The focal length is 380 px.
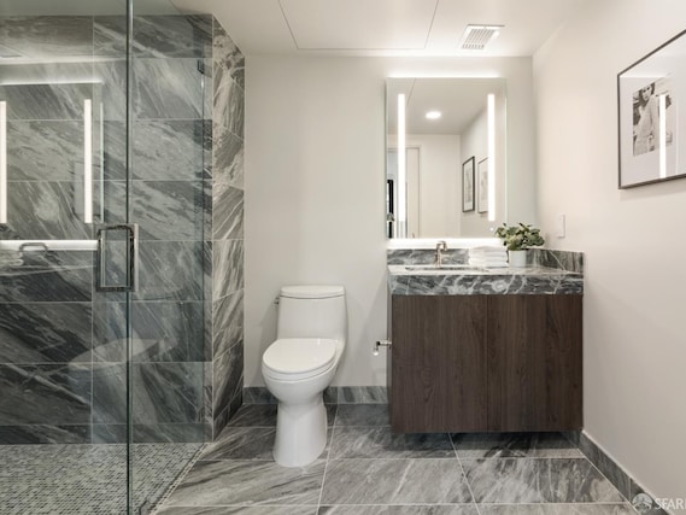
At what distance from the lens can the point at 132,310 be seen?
1.72 m

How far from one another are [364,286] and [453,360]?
0.80 metres

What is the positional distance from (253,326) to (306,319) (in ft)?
1.43

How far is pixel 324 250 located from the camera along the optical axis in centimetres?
250

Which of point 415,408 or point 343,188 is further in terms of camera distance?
point 343,188

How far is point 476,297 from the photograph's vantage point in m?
1.89

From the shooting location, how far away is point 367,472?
177cm

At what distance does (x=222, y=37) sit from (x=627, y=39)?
1.94 meters

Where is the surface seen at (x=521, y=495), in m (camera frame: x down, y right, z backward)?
(0.99, 0.74, -1.63)

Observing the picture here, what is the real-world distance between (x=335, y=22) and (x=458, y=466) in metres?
2.34

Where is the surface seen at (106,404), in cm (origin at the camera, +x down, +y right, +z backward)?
(69, -112, -177)

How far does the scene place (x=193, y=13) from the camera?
2.02 meters

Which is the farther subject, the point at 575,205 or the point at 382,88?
the point at 382,88

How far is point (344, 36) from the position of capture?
7.31 ft

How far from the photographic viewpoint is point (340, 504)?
1.55 metres

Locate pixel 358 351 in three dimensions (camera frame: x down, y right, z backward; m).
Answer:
(0.61, 0.10, -2.52)

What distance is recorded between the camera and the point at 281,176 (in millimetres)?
2484

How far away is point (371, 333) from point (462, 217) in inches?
37.6

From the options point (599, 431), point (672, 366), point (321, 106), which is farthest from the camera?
point (321, 106)

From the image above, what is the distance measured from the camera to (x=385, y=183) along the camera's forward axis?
2493 mm

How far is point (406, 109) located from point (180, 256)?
1652 mm

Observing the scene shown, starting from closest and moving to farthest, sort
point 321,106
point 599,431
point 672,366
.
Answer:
point 672,366
point 599,431
point 321,106

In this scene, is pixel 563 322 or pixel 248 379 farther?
pixel 248 379
